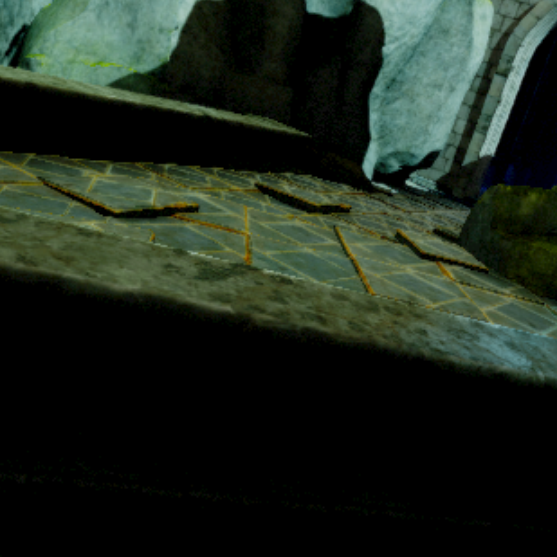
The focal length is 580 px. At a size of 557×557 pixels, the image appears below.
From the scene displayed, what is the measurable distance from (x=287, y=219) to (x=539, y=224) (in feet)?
12.5

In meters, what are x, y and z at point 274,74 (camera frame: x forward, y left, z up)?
(11.26, -0.10, 3.46)

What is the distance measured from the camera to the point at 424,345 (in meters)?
2.75

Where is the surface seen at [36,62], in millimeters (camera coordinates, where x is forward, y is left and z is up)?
(10750, 3558, 3182)

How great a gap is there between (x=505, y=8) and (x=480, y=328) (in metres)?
13.2

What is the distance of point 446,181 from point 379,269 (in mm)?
9871

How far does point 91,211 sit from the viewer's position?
5.85 m

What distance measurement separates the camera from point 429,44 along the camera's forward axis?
40.0ft

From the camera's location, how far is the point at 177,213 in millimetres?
6345

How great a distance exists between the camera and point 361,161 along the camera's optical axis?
42.3 ft

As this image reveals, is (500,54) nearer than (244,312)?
No

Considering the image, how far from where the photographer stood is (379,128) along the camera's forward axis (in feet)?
42.0

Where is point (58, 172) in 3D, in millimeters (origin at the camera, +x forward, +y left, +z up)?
(6743, 2122, 976)

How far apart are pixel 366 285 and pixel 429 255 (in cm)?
206

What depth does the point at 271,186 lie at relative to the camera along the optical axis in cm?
886

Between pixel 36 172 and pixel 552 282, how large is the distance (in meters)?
6.13

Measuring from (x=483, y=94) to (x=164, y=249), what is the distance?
1336cm

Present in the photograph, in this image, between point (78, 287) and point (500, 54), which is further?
point (500, 54)

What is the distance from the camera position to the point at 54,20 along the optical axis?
11.0 metres

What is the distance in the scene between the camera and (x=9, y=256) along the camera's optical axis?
8.33 feet
